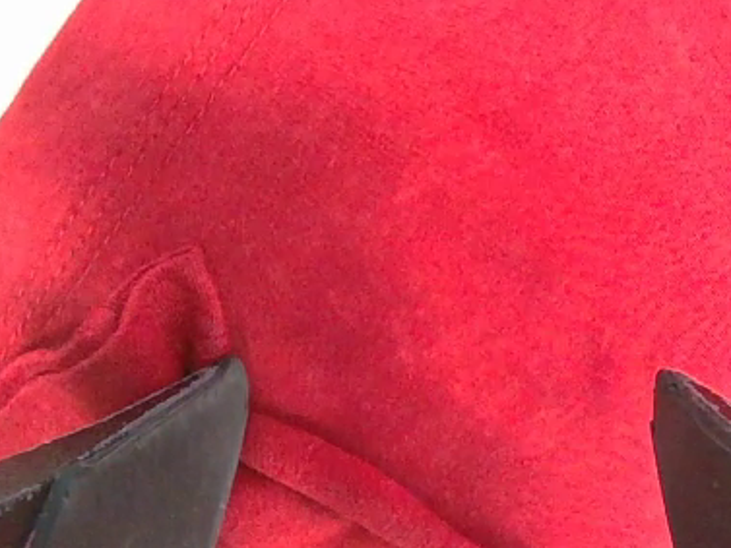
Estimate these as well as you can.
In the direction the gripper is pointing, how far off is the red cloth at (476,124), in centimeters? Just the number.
3.6

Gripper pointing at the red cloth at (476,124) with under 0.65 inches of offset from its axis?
no

